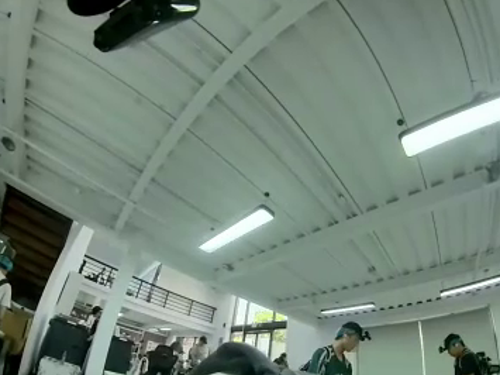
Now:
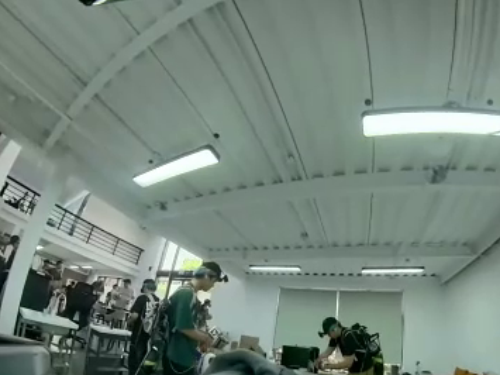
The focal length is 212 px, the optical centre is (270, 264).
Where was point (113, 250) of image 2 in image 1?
[188, 311]
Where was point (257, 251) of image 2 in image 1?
[326, 295]
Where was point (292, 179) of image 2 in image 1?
[347, 218]
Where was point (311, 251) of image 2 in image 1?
[382, 284]
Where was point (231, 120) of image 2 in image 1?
[277, 176]
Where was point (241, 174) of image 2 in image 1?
[297, 224]
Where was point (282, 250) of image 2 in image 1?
[351, 289]
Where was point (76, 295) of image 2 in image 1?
[157, 357]
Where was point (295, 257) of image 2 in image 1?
[366, 293]
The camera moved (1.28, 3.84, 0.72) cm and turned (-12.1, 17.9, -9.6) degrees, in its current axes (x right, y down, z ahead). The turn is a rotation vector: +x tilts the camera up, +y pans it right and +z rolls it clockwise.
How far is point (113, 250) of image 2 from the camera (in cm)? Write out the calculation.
In image 1: (188, 311)
Lens distortion: too large to triangulate
Estimated depth ≈ 477.8 cm
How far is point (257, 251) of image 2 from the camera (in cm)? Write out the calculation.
In image 1: (326, 295)
Lens distortion: small
Corrected for the turn = (326, 295) rotated by (12.1, -17.9, 9.6) degrees = (256, 253)
Parallax in y = 253 - 251 = 2 px, too small to triangulate
Estimated depth ≈ 445.1 cm
